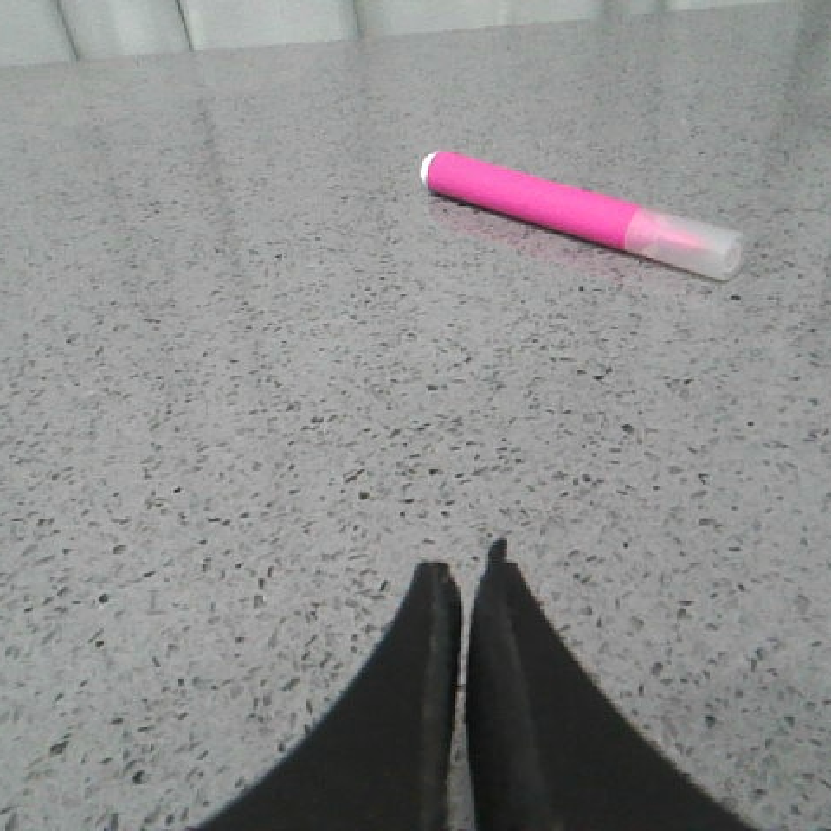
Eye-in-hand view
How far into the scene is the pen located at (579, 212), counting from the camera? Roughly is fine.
The depth is 29 cm.

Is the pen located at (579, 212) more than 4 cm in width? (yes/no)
No

